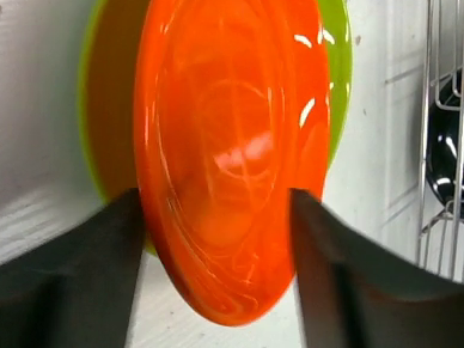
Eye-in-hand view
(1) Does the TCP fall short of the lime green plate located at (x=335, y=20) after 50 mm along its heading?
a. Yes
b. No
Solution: a
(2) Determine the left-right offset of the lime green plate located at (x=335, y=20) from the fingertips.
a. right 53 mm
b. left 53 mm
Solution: a
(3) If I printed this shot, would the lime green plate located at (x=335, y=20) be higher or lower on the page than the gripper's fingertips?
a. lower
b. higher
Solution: b
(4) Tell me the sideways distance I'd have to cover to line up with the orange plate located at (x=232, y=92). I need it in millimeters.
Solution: Right 5 mm
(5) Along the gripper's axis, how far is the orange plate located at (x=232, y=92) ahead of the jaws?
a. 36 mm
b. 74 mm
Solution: a
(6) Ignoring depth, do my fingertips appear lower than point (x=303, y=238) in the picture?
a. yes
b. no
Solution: b
